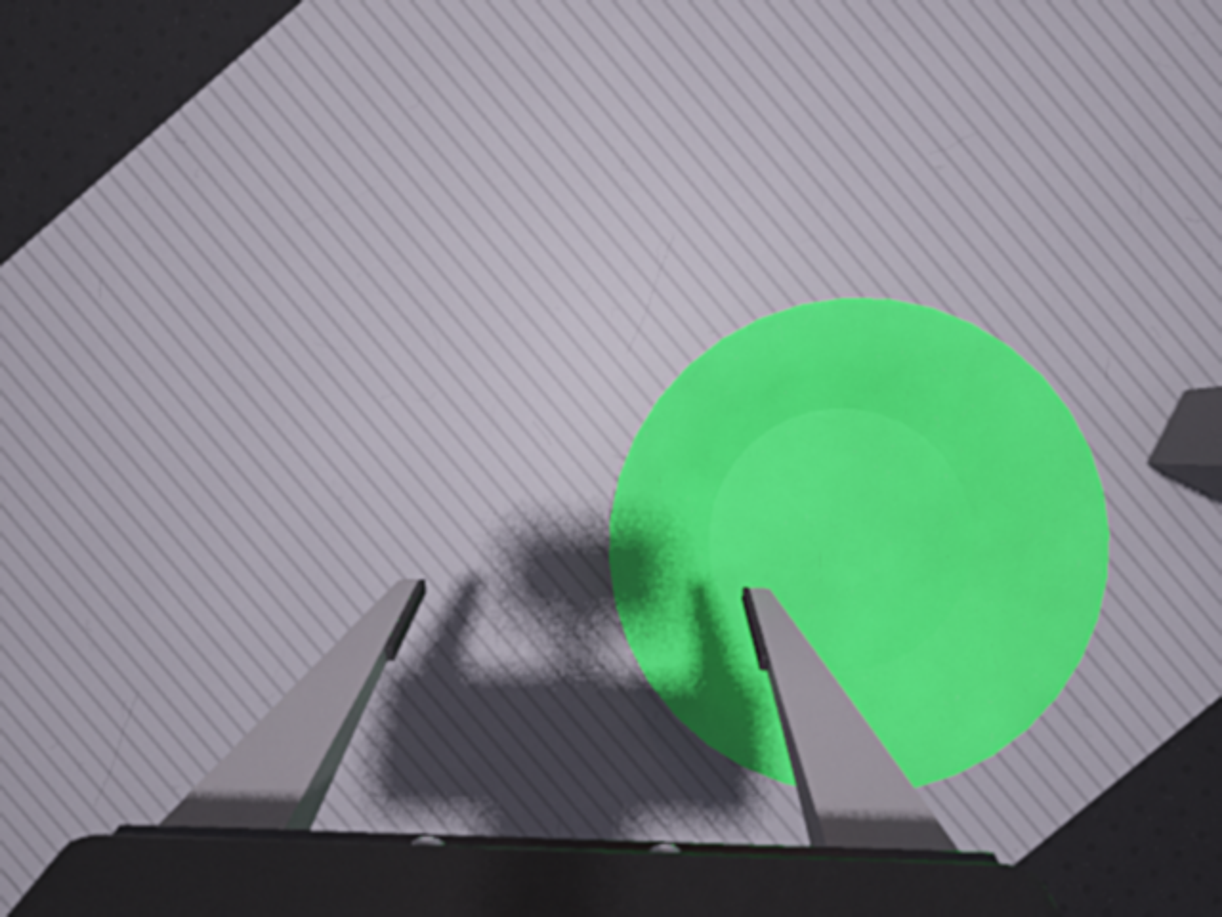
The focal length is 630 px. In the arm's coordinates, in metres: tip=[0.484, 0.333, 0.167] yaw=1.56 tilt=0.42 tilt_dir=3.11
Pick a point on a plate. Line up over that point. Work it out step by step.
Plate: at (862, 532)
Going straight down, the gripper lands at: (597, 530)
Offset right in the picture ≈ 0.116 m
Offset up in the picture ≈ 0.002 m
Picture right, in the arm's axes = (cos(yaw), sin(yaw)) = (cos(1.56), sin(1.56)) = (0.011, 1.000)
Picture up, in the arm's axes = (-sin(yaw), cos(yaw)) = (-1.000, 0.011)
Move = offset right * picture right + offset up * picture up = 0.116 * (0.011, 1.000) + 0.002 * (-1.000, 0.011) = (-0.001, 0.116) m
New position = tip + move = (0.484, 0.333) + (-0.001, 0.116) = (0.483, 0.449) m
Length of the move = sqrt((-0.001)^2 + 0.116^2) = 0.116 m
Already lined up (within 0.02 m)? 0.116 >= 0.02, so no
